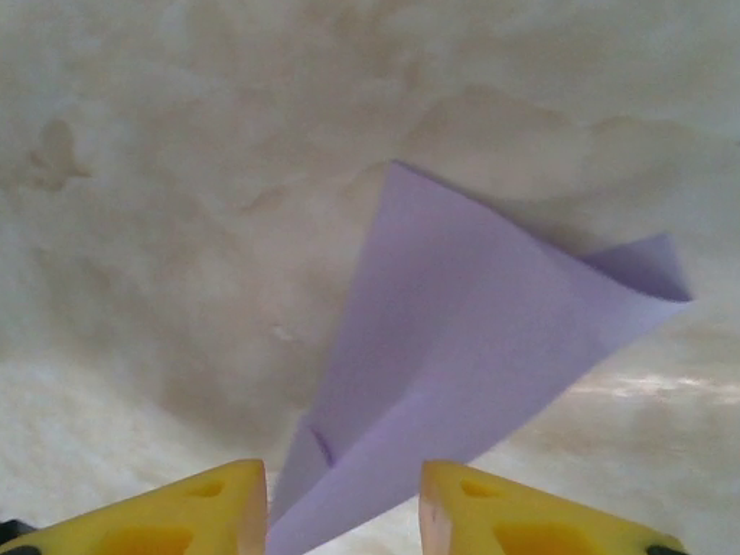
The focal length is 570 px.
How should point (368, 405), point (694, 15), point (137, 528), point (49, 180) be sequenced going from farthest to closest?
point (49, 180)
point (368, 405)
point (694, 15)
point (137, 528)

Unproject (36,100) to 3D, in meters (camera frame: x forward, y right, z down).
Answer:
(0.226, -0.138, -0.073)

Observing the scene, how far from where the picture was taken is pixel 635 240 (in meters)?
0.128

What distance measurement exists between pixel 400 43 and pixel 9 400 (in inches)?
13.21

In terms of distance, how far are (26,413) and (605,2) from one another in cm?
36.4

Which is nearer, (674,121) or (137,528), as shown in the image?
(137,528)

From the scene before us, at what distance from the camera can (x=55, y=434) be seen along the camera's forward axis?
12.67 inches

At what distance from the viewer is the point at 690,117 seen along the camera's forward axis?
0.379 ft

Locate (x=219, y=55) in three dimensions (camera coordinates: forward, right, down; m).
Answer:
(0.170, -0.046, -0.068)

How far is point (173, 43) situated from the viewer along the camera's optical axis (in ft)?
0.583

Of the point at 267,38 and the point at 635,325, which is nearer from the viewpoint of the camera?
the point at 635,325

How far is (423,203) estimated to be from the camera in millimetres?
152

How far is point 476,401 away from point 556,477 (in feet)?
0.096

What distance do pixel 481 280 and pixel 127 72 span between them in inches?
5.56

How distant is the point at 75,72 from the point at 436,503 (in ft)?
0.676

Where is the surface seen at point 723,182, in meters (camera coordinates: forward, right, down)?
(0.117, 0.071, -0.019)

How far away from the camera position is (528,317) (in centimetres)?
14.8

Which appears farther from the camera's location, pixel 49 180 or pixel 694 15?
pixel 49 180

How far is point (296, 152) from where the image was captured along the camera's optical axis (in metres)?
0.167

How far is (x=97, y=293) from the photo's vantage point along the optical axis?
249mm

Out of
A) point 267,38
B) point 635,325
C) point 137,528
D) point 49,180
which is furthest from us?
point 49,180

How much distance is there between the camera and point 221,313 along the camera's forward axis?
0.209m

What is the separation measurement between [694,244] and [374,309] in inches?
3.34
